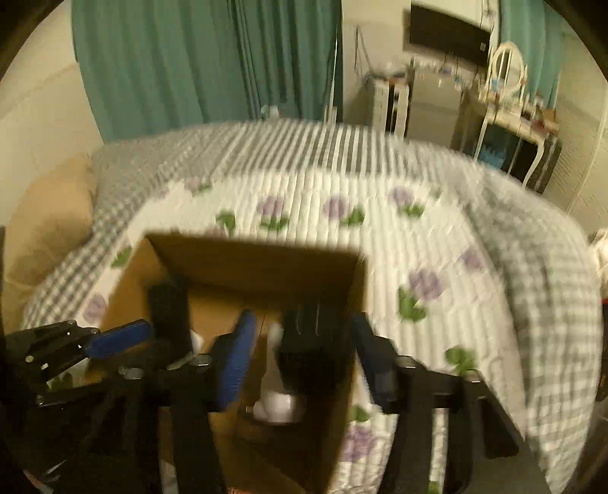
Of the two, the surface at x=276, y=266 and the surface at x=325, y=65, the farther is the surface at x=325, y=65.
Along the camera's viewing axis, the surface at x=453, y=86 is 45 inches out.
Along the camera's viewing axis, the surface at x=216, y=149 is 19 inches out.
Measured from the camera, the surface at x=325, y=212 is 13 inches away.
